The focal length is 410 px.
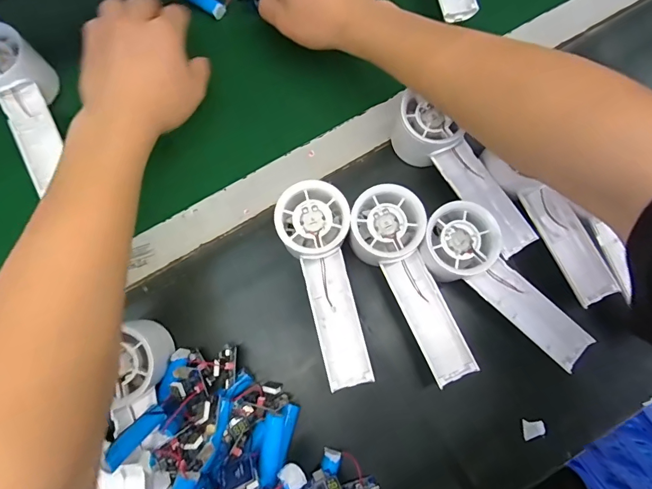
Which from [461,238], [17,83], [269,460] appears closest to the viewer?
[269,460]

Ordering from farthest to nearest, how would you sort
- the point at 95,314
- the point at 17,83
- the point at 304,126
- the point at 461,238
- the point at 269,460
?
the point at 304,126 > the point at 17,83 > the point at 461,238 > the point at 269,460 > the point at 95,314

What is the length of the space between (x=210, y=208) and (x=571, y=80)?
284 mm

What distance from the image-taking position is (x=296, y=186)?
32.1 centimetres

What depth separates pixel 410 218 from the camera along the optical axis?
1.066ft

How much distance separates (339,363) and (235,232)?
0.477 feet

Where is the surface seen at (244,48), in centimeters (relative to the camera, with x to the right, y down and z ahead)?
(-8.5, -20.5, 43.4)

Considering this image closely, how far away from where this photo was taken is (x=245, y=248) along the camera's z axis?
1.211 ft

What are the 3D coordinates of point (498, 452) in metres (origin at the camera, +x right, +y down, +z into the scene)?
(0.139, 0.168, 0.334)

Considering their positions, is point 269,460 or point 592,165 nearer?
point 592,165

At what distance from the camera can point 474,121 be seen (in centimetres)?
28.9

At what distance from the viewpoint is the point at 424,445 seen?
338 mm

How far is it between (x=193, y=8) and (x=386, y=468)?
462 millimetres

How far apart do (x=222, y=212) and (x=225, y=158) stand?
0.12 meters

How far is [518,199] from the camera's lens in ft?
1.14

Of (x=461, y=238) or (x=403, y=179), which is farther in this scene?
(x=403, y=179)

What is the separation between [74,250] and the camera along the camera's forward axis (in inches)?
8.91

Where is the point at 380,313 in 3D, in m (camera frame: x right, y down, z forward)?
(0.048, 0.061, 0.363)

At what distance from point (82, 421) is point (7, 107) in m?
0.31

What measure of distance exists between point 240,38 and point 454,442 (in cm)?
43.2

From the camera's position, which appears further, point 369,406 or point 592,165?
point 369,406

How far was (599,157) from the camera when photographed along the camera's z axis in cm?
23.0

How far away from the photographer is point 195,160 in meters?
0.45
